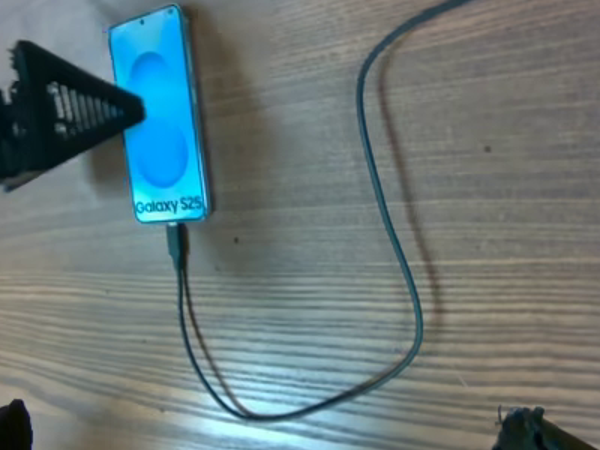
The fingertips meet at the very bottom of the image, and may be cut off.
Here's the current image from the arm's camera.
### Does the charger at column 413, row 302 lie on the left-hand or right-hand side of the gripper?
Right

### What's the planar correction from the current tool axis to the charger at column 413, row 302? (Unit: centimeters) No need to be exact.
Right 9 cm, then down 8 cm

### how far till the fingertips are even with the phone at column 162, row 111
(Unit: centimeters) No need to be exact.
Approx. 28 cm

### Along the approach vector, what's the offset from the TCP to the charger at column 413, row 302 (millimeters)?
Approx. 182 mm

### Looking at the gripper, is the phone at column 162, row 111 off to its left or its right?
Left

